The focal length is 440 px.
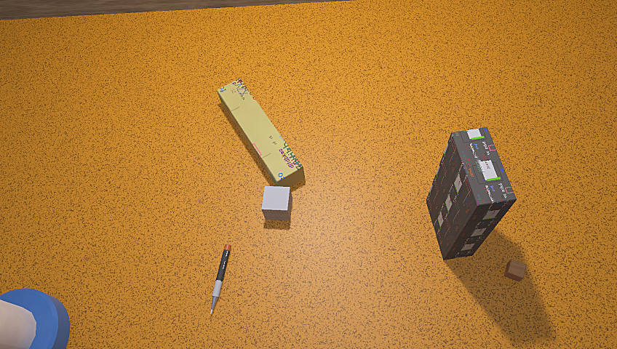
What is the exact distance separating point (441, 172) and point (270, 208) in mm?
228

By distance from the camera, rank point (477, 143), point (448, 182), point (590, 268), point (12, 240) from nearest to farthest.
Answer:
point (477, 143) → point (448, 182) → point (590, 268) → point (12, 240)

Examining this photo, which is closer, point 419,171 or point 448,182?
point 448,182

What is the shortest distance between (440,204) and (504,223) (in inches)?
4.53

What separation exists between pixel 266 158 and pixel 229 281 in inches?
7.08

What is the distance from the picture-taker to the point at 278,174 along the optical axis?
24.63 inches

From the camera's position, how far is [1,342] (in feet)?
1.617

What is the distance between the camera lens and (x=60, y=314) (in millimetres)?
564

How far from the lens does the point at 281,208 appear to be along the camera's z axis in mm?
600

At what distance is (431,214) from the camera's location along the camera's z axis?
60.6 centimetres

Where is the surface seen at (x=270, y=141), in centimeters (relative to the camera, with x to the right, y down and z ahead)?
(-5.6, -4.9, 65.4)

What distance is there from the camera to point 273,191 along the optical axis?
24.13 inches

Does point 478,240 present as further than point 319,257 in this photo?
No

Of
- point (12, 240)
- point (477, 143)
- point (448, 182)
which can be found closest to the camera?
point (477, 143)

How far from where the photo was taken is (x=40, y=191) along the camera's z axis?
26.87 inches

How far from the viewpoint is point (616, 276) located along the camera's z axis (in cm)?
56.0

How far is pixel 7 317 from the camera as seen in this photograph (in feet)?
1.647

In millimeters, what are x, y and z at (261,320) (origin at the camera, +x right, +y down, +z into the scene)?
(-60, 187, 566)

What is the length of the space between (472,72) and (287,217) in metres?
0.396

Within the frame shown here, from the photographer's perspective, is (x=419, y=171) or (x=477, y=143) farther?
(x=419, y=171)

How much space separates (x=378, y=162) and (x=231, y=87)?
262 millimetres

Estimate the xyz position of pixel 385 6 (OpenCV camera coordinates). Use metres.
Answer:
(0.144, -0.313, 0.822)

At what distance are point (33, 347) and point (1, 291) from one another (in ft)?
0.413
